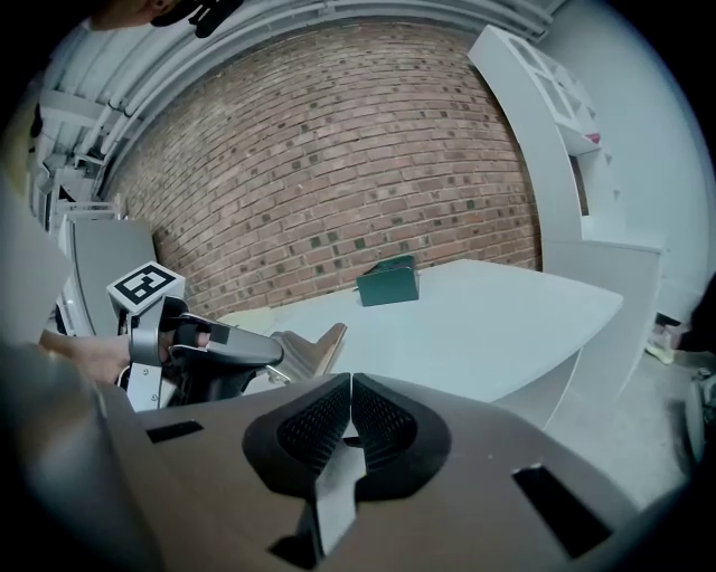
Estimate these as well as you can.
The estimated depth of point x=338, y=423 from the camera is 9.0 cm.
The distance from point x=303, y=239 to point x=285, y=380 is 63.6 cm.
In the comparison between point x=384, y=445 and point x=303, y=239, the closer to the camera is point x=384, y=445.
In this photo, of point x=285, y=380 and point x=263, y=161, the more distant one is point x=263, y=161.
